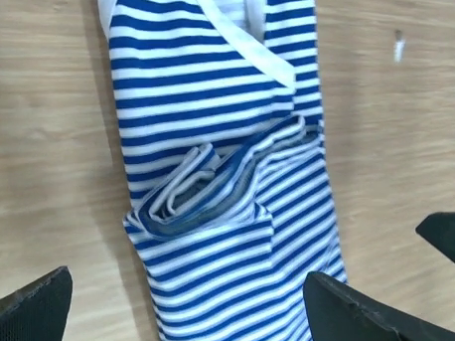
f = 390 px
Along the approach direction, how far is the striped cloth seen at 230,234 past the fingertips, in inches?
2.3

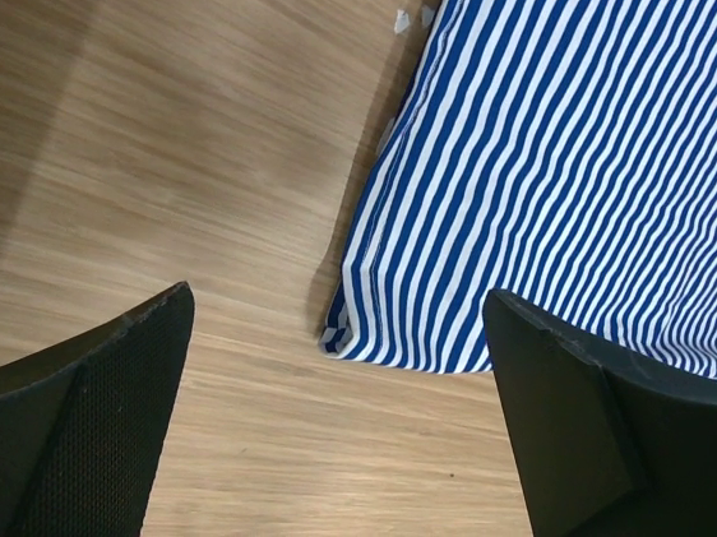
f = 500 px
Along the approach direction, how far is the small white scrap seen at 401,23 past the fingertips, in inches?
3.6

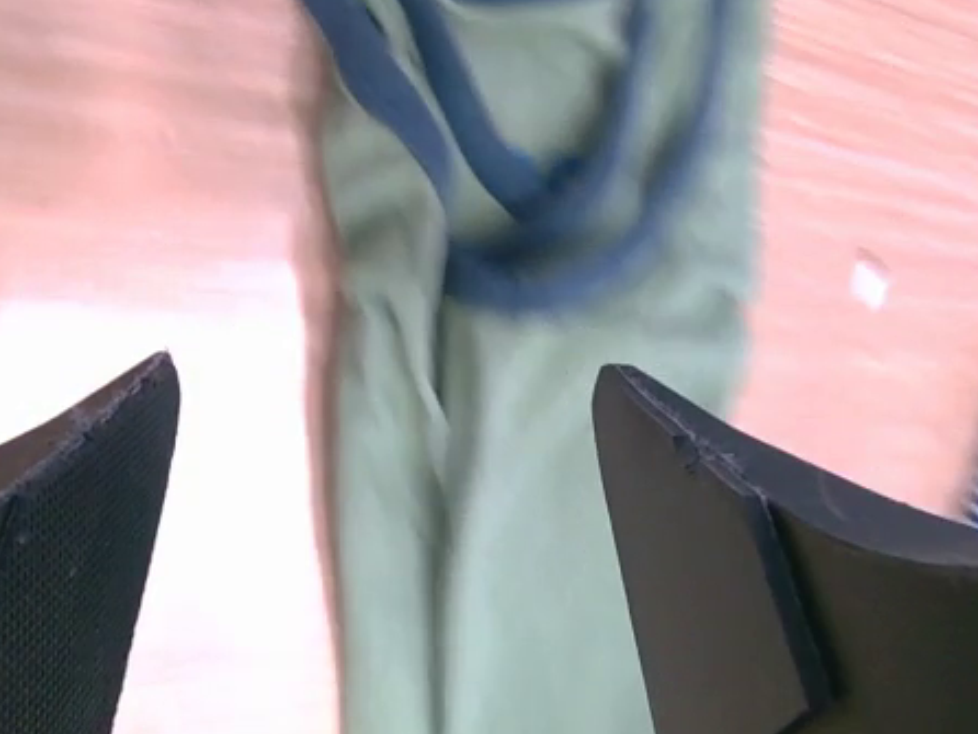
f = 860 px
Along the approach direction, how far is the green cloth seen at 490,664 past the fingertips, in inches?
0.7

